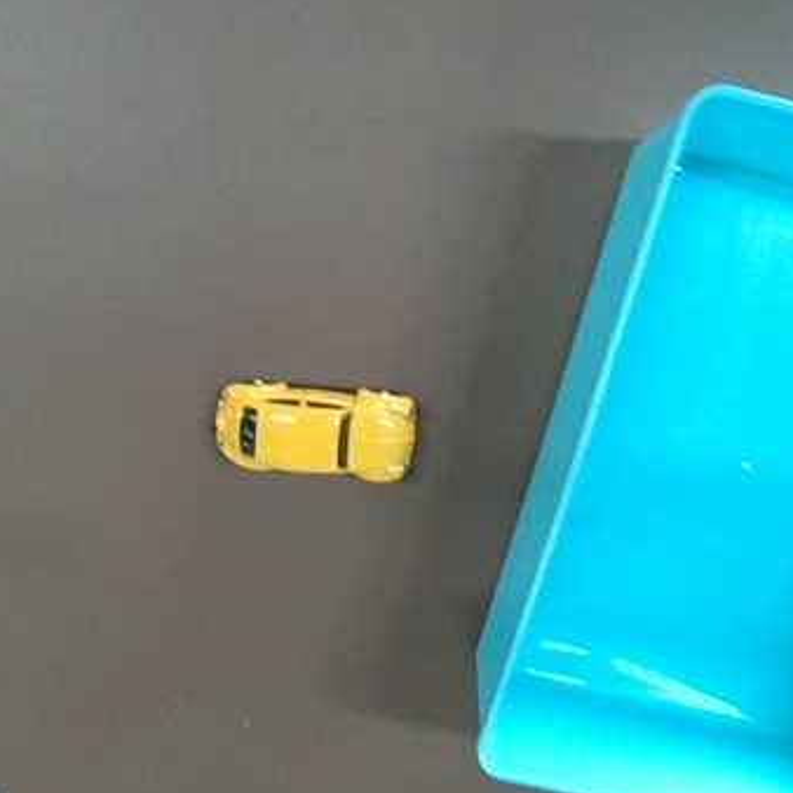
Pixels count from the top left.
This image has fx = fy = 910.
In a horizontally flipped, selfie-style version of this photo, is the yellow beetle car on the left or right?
right
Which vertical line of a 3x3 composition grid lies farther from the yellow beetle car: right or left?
right
